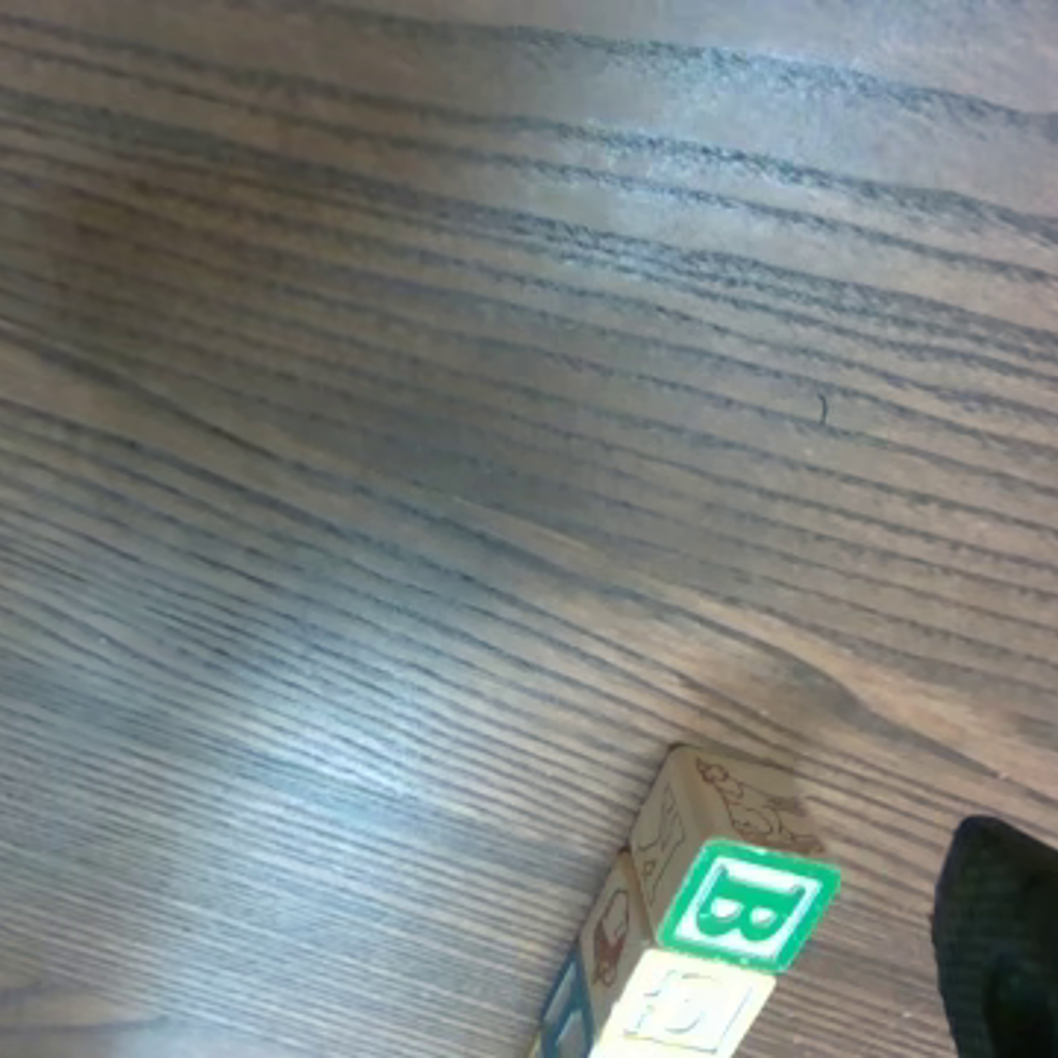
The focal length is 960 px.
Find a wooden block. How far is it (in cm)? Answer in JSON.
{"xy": [733, 886], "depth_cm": 18.8}
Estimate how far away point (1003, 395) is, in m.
0.178
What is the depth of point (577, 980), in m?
0.228
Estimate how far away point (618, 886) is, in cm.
21.9
